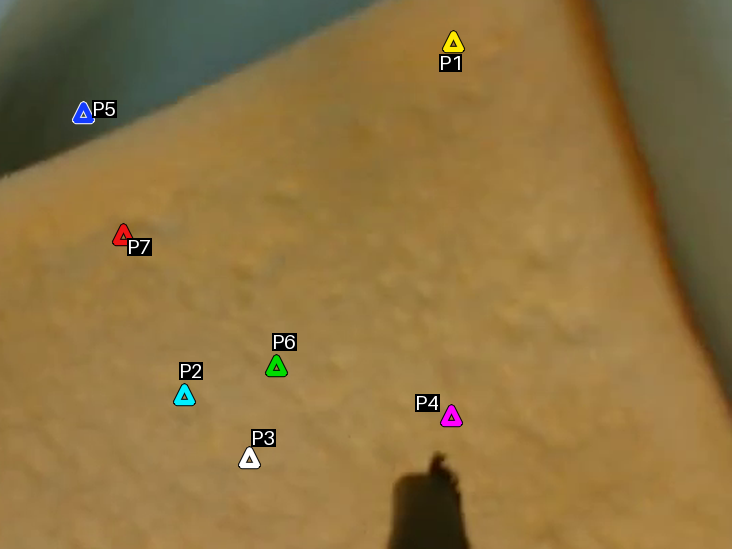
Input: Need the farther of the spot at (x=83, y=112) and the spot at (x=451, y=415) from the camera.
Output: the spot at (x=83, y=112)
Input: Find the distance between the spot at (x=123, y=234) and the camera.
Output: 18.7 centimetres
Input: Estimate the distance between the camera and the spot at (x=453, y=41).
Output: 18.2 centimetres
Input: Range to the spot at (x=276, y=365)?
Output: 18.4 centimetres
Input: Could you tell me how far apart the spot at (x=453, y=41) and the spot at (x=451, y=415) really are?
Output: 5.5 centimetres
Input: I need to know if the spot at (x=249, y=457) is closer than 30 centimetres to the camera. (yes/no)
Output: yes
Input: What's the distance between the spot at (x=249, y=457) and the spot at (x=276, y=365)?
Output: 1.4 centimetres
